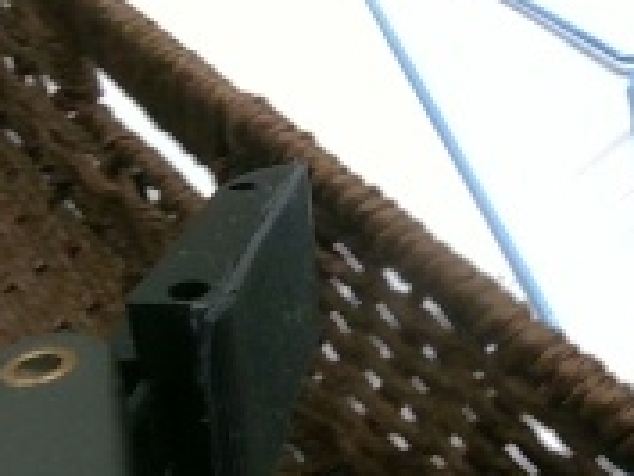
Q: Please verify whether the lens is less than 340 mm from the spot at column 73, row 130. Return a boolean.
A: true
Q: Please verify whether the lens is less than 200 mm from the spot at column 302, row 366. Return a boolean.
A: true
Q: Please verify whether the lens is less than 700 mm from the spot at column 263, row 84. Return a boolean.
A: true
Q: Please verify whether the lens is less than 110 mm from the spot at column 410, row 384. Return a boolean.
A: false
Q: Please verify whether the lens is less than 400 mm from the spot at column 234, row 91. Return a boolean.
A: true
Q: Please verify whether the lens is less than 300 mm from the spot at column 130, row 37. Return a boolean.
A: true
